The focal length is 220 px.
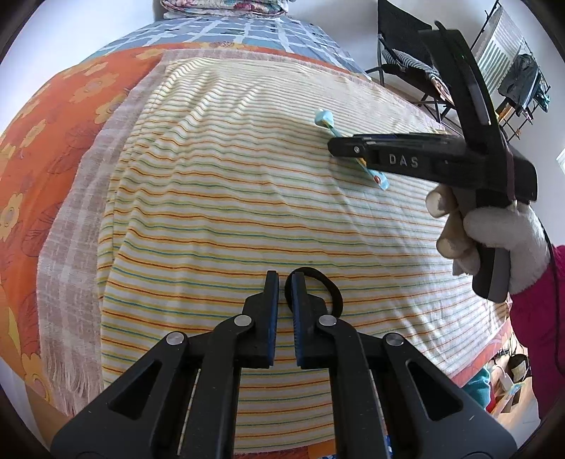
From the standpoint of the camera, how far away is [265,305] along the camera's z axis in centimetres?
8.5

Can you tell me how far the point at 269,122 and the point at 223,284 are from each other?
0.165 m

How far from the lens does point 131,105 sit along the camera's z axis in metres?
0.185

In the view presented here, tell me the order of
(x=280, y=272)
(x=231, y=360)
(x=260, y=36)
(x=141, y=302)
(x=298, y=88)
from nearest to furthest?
(x=231, y=360)
(x=141, y=302)
(x=280, y=272)
(x=298, y=88)
(x=260, y=36)

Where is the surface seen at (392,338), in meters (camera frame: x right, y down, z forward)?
(0.038, 0.040, 0.062)

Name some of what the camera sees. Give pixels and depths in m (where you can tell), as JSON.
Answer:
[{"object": "striped bed cover", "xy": [219, 198], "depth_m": 0.152}, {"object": "black hair tie", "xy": [329, 286]}]

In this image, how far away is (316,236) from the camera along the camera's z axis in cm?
15.8

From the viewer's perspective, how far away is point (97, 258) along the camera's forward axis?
102 mm

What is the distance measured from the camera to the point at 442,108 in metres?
1.232

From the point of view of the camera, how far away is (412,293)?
0.509 ft

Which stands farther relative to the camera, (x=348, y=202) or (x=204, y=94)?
(x=204, y=94)

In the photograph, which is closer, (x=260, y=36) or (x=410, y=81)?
(x=260, y=36)

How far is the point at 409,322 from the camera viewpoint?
0.469 ft

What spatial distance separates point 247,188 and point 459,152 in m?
0.145

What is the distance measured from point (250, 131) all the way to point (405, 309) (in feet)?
0.690

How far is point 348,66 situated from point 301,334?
692 millimetres

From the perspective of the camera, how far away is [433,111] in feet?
4.517

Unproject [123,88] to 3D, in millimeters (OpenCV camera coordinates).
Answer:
(-242, -203, 213)
